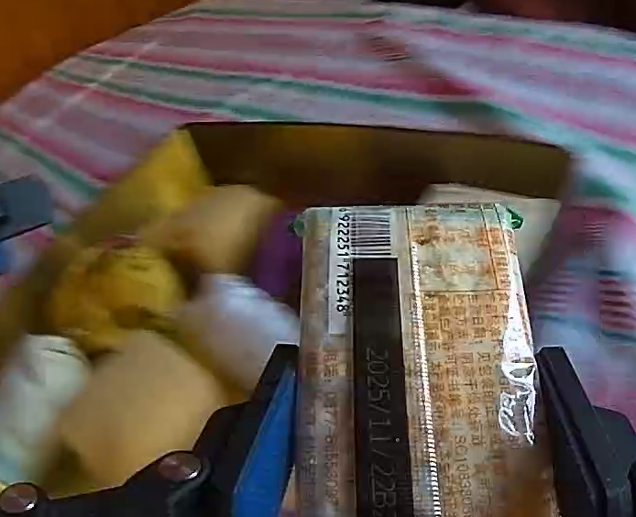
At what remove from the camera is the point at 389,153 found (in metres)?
0.30

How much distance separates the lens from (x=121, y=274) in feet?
0.90

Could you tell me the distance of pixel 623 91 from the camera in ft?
1.09

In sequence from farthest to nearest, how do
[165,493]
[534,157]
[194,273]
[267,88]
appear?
[267,88], [194,273], [534,157], [165,493]

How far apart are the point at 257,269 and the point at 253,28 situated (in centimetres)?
41.8

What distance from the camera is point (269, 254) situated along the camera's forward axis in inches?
11.41

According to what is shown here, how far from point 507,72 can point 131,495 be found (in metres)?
0.39

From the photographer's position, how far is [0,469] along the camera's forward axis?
22.7cm

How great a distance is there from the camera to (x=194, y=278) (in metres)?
0.30

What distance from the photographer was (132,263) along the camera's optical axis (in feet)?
0.91

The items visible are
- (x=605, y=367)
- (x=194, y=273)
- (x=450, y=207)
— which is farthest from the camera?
(x=194, y=273)

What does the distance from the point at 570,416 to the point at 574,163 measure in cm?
16.7

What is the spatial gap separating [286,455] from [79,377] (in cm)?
19.8

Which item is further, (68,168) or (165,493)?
(68,168)

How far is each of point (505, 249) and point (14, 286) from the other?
11.18 inches

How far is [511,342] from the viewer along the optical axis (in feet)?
0.36

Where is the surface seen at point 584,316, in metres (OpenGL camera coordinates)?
(0.114, -0.027, -0.225)

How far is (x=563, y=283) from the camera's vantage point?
24.3 centimetres

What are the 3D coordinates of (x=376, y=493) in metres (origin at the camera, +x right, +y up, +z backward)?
(0.009, -0.042, -0.094)

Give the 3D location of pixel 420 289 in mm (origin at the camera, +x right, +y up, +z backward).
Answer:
(21, -7, -118)

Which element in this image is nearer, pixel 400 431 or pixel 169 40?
pixel 400 431

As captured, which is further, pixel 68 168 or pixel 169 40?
pixel 169 40

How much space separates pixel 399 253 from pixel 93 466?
160 mm
